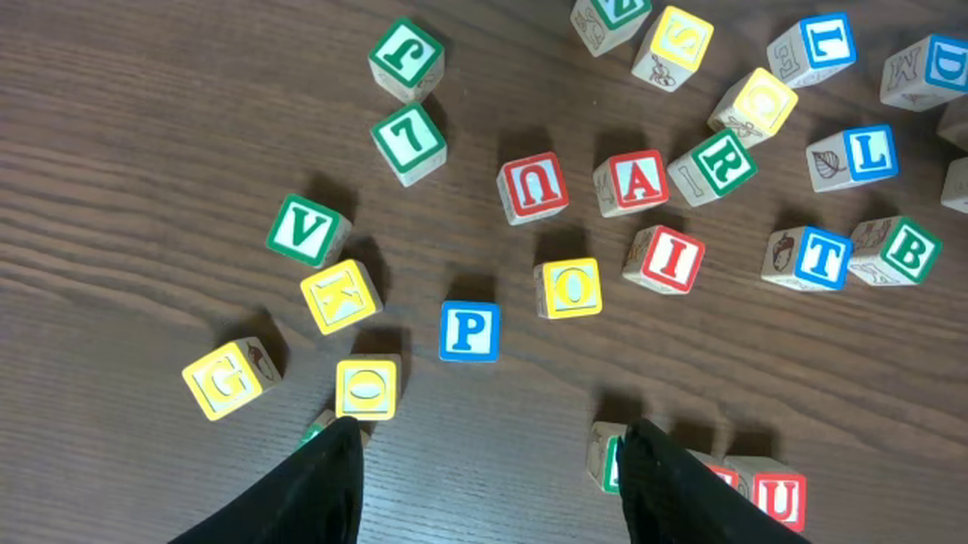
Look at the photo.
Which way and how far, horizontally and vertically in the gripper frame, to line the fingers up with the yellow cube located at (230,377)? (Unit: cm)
Left by 12.7 cm, down by 8.1 cm.
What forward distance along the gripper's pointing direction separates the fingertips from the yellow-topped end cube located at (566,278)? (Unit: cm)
~16.1 cm.
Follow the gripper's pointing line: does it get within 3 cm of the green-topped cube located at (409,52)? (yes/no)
No.
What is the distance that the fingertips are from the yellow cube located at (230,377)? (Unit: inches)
~7.7 in.
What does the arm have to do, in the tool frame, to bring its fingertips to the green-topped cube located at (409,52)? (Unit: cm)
Left by 4.1 cm, up by 6.3 cm, forward by 21.2 cm.
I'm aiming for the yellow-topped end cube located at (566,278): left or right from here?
Right.
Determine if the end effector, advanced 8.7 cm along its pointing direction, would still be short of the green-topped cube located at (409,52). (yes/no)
Yes.
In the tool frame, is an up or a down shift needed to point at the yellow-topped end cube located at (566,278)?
Down.
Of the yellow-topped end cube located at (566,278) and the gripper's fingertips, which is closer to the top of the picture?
The yellow-topped end cube located at (566,278).
